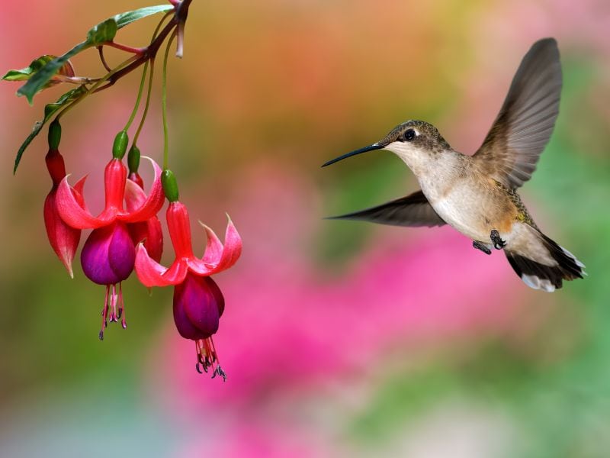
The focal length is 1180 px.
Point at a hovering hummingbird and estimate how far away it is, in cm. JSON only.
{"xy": [487, 175], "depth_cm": 39.0}
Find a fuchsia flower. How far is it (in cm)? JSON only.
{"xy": [111, 230], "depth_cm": 36.0}
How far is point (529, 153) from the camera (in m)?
0.386
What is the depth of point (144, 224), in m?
0.374
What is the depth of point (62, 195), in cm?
35.4
